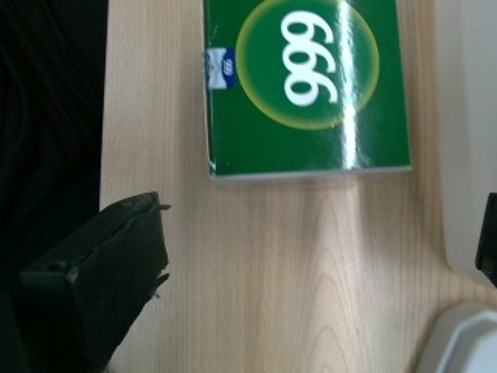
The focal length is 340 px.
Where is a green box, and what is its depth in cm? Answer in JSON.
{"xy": [306, 106], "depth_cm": 12.3}
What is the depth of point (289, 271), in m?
0.193
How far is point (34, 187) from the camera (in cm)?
27.3
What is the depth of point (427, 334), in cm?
19.8
